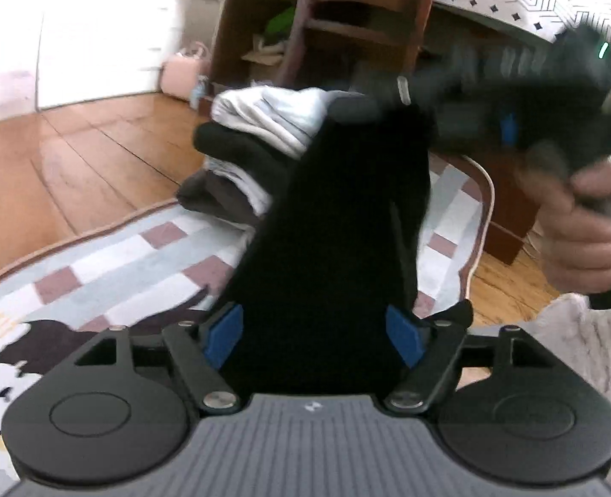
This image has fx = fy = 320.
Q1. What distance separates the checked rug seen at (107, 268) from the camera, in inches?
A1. 16

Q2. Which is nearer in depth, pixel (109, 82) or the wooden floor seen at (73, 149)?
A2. wooden floor seen at (73, 149)

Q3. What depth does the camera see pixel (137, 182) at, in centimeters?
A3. 62

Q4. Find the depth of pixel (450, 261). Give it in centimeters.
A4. 67

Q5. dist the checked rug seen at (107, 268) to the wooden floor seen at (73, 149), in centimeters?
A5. 53

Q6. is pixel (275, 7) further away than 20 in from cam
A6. yes

